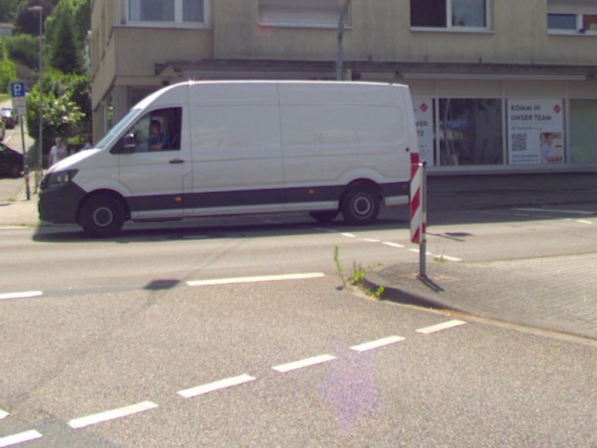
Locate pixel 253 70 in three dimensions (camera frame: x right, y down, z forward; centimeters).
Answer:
(-106, -352, 1797)

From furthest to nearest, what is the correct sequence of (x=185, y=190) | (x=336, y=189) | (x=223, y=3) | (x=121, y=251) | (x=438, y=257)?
(x=223, y=3)
(x=336, y=189)
(x=185, y=190)
(x=121, y=251)
(x=438, y=257)

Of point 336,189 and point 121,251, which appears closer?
point 121,251

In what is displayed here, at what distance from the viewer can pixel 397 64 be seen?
61.7ft

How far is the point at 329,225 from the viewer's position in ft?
46.0

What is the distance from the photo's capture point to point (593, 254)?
952cm

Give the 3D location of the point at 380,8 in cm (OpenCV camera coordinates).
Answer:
(218, -553, 2004)

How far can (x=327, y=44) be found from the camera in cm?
1967

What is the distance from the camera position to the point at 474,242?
35.9ft

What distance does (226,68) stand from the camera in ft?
57.8

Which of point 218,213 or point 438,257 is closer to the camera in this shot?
point 438,257

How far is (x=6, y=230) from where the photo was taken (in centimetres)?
1467

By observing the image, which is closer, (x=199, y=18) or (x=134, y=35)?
(x=134, y=35)

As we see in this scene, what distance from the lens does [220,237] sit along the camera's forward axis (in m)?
12.2

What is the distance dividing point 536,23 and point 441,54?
312 centimetres

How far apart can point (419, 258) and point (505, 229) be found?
3655mm

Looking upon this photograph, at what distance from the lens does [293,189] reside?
1317cm

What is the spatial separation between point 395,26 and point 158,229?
10.4 metres

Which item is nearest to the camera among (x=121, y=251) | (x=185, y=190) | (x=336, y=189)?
(x=121, y=251)

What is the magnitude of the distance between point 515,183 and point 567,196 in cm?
191

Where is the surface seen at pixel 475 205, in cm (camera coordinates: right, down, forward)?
(414, -45, 1838)

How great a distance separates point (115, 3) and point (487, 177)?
11.3m

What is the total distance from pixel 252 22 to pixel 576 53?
9.46 meters
